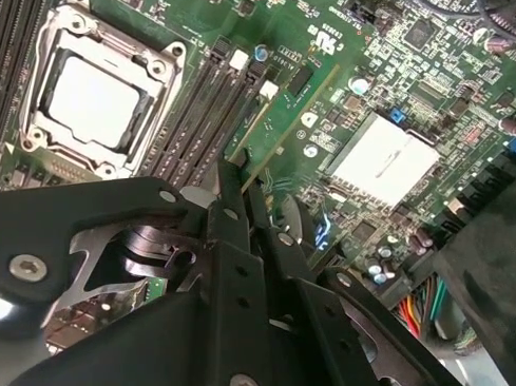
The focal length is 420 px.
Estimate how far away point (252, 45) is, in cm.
21.8
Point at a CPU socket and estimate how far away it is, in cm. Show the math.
Location: (94, 97)
Edges: (36, 58), (159, 124)
Span in the image = √((159 - 36)² + (124 - 58)²) = 140 px
True span ≈ 7.6 cm
Depth = focal length × true span / span in the image = 420 × 7.6 / 140 = 22.8 cm
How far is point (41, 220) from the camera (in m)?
0.09
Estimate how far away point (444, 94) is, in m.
0.22
